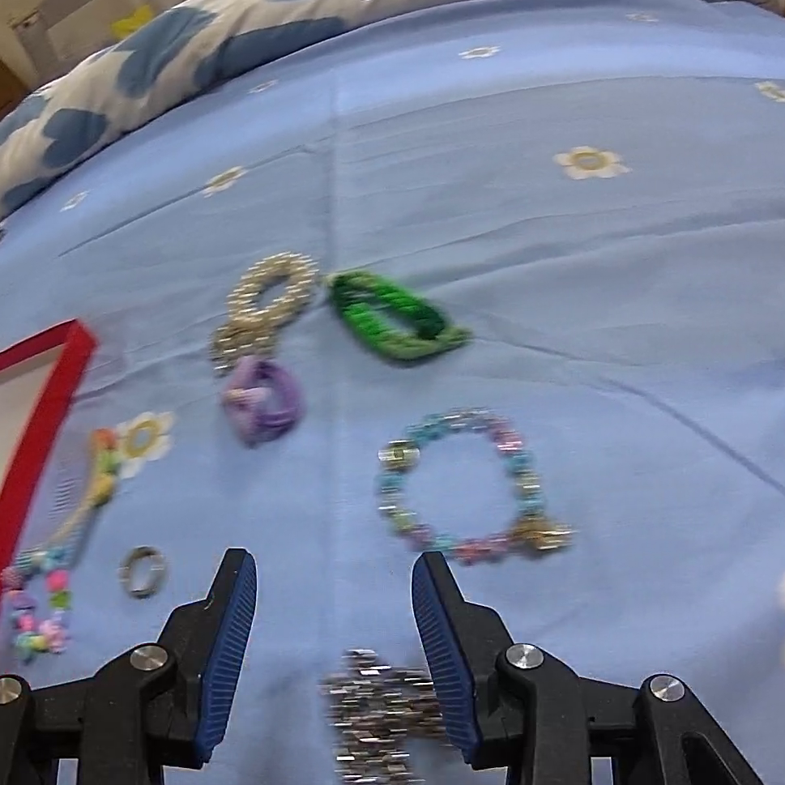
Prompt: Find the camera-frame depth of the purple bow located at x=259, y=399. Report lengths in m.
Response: 0.230

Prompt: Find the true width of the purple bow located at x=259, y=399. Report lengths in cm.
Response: 3.7

